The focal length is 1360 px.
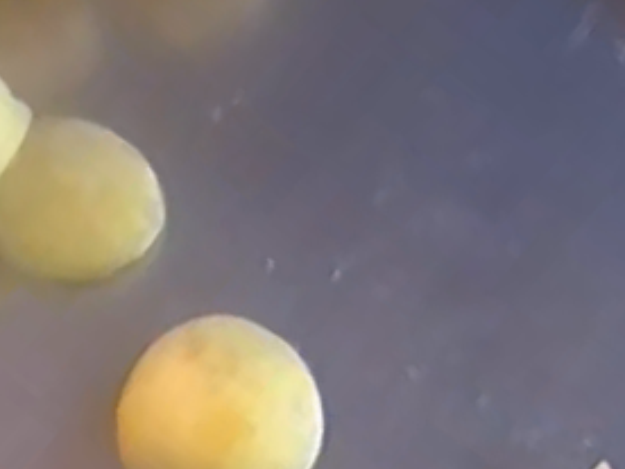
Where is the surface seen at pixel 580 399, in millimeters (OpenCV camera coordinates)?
(91, 56, 467)

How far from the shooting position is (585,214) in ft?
1.707

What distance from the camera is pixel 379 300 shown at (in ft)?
1.623

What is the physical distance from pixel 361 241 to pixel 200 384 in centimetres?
11.4

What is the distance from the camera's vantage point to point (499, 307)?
495mm

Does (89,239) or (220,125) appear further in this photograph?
(220,125)

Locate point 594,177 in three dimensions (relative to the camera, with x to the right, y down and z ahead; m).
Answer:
(0.108, -0.022, 0.531)

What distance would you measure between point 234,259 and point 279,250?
0.059 ft

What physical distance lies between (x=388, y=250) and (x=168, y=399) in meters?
0.123

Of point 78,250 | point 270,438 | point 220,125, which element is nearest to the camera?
point 270,438

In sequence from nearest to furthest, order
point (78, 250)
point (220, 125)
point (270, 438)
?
point (270, 438), point (78, 250), point (220, 125)

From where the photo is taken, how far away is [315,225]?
1.697 ft

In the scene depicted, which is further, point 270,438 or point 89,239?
point 89,239

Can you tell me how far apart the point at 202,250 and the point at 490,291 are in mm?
106

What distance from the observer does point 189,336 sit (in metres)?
0.437

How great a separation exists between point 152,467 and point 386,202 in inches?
6.21

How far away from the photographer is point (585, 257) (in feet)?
1.666

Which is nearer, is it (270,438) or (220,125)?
(270,438)

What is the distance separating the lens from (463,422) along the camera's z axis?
18.17 inches

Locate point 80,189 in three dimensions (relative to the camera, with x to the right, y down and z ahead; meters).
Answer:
(-0.083, -0.016, 0.485)

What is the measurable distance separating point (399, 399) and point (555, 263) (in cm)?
8.4

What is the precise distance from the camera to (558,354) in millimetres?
480

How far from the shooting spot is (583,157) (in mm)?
538
